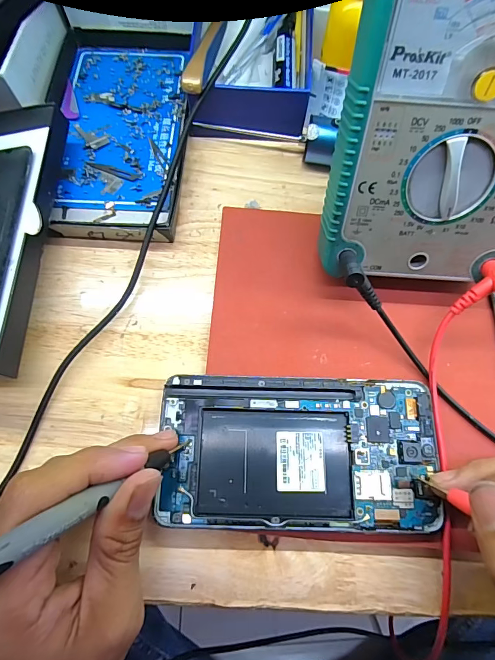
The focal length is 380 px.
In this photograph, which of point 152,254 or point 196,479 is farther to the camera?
point 152,254

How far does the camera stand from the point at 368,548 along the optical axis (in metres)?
0.203

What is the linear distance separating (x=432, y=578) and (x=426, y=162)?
20.8 centimetres

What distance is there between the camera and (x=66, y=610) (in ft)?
0.469

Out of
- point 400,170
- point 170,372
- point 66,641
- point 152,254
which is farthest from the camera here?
point 152,254

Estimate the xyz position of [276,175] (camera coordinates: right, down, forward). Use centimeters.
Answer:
(2.1, -11.2, 27.6)

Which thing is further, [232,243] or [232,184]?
[232,184]

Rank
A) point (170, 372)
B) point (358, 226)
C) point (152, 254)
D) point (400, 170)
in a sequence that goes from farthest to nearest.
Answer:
point (152, 254), point (170, 372), point (358, 226), point (400, 170)

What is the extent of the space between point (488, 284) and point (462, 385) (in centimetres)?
6.0

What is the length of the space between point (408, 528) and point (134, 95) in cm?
33.5

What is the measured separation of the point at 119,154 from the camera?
268 mm

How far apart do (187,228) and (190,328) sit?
0.236 feet

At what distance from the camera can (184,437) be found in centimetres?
20.8

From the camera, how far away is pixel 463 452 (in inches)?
8.17

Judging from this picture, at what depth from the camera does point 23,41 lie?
0.254 m

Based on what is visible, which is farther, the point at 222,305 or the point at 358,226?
the point at 222,305

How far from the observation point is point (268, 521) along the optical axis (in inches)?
7.65

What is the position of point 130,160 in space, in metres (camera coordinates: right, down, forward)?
(-0.081, -0.118, 0.266)

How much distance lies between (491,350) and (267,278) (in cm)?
14.1

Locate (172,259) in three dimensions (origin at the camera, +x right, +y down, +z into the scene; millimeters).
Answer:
(-50, -47, 252)

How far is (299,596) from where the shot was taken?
195 mm

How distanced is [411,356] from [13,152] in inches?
11.20

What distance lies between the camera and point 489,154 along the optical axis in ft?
0.574
